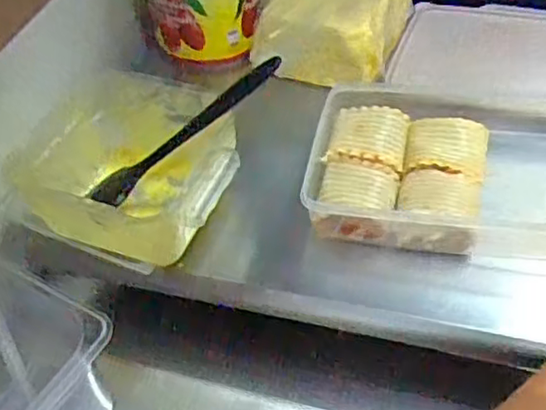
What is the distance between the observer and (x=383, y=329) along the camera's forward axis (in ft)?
1.966

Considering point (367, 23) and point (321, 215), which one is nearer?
point (321, 215)

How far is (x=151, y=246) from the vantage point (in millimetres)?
597

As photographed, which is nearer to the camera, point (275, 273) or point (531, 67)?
point (275, 273)

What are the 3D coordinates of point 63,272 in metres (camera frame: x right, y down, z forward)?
(-0.217, 0.070, 0.675)

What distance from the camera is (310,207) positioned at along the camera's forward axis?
619 millimetres

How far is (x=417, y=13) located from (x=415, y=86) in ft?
0.436

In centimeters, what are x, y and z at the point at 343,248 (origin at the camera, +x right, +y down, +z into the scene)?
(7.1, 4.4, 65.0)

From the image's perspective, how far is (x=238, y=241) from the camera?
0.665 metres

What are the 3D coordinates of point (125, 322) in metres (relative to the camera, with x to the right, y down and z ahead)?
(-0.153, 0.122, 0.674)

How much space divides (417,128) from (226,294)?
0.875 feet

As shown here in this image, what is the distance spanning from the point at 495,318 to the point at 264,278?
21.9cm

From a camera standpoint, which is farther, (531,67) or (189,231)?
(531,67)

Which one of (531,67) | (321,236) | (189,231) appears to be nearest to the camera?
(189,231)

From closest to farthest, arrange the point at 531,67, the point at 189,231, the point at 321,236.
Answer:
1. the point at 189,231
2. the point at 321,236
3. the point at 531,67

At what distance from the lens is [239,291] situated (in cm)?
62.7

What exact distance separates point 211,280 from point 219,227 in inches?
2.48

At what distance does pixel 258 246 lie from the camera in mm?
663

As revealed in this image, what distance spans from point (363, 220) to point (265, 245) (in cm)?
11.4

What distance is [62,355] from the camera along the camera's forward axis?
626 millimetres

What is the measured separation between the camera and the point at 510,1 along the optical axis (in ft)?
2.847

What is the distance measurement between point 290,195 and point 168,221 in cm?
19.2

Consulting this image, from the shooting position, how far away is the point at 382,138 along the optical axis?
67.9 centimetres
